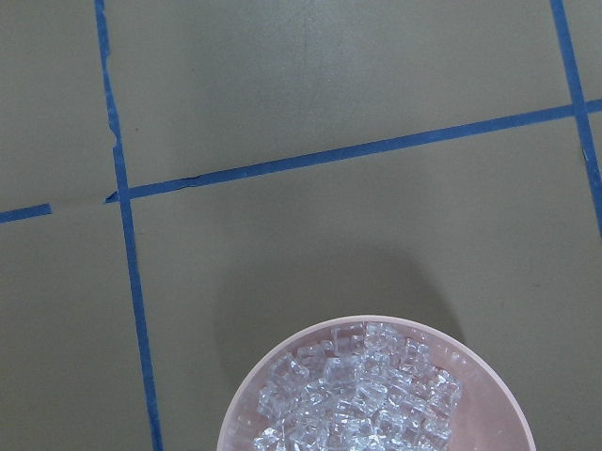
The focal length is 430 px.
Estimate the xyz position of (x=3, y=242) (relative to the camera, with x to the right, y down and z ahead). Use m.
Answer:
(-0.281, 0.018, 0.408)

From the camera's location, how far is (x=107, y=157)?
402 millimetres

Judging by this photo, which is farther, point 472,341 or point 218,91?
point 218,91

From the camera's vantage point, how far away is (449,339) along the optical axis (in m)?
0.273

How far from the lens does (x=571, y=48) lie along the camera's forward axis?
0.369m

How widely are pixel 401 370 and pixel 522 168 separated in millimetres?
198

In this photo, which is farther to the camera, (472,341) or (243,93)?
(243,93)

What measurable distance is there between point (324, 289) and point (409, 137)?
15.1 centimetres

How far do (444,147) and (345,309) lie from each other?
0.164m

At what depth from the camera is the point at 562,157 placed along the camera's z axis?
1.197 feet

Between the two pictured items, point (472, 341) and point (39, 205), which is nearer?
point (472, 341)

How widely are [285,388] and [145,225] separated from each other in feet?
0.629

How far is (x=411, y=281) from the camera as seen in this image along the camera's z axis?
0.371 metres

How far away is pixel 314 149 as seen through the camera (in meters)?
0.384

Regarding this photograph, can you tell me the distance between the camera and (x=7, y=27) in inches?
16.49

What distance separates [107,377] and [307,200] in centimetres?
24.0

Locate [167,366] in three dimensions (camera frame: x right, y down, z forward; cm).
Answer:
(-11.9, 12.7, 38.7)

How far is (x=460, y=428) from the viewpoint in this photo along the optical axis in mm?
330

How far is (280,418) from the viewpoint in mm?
326

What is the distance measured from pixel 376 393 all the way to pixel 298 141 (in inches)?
8.54

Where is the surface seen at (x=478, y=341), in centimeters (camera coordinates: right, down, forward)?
(14.7, 9.8, 36.4)
